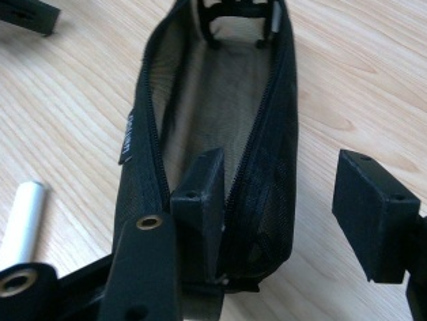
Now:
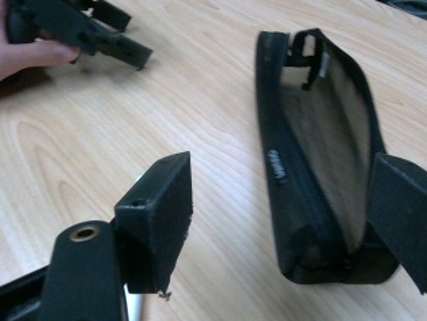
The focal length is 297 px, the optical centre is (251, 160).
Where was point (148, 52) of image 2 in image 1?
[55, 12]
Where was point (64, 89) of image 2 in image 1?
out of view
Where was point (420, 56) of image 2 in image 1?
[401, 10]
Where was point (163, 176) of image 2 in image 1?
on the gripper
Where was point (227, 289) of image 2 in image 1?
out of view
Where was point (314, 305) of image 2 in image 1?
out of view
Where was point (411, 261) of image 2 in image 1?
on the gripper
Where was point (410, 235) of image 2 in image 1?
on the gripper
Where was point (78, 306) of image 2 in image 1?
on the gripper
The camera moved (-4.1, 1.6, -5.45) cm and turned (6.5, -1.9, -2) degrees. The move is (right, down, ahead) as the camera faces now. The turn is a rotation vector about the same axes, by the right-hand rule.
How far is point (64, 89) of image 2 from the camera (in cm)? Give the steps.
Match in image 1: out of view, so can't triangulate
Estimated depth ≈ 30.1 cm
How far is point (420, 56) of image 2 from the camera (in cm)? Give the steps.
Match in image 1: (401, 10)
Lens distortion: small
With the camera's turn undone = (401, 10) rotated by (-6.5, 1.9, 2) degrees = (410, 53)
Disparity in x = 410 - 420 = -10 px
Pixels from centre = 410 - 251 = 159 px
Depth = (focal length · move right - pixels from centre · move ahead) / disparity = (297 · (-4.1) - 159 · (-5.45)) / (-10) = (-1217.7 - (-866.55)) / (-10) = -351.15 / (-10) = 35.1 cm
